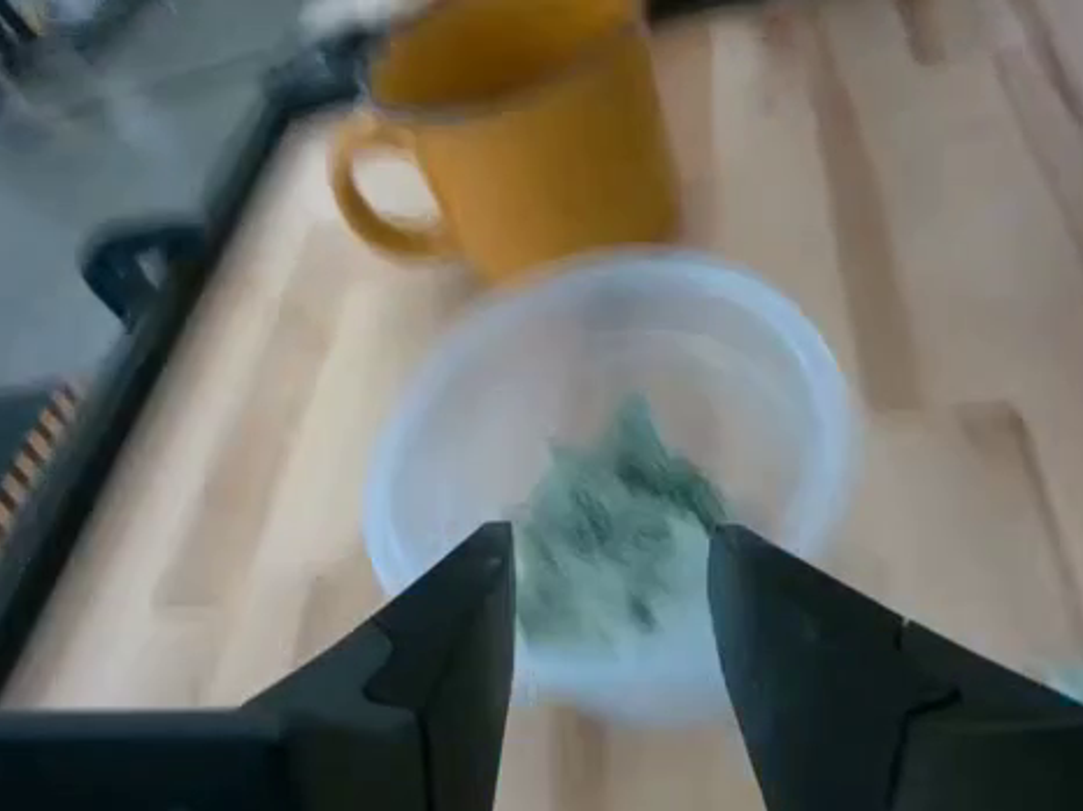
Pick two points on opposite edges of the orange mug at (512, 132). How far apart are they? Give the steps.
Actual size: about 13.2 cm
Edges: (331, 170), (659, 103)
Size in the image = sqrt((659 - 331)^2 + (170 - 103)^2) = 335 px
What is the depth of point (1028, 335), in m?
0.235
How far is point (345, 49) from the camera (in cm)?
49.1
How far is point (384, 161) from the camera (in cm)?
42.2
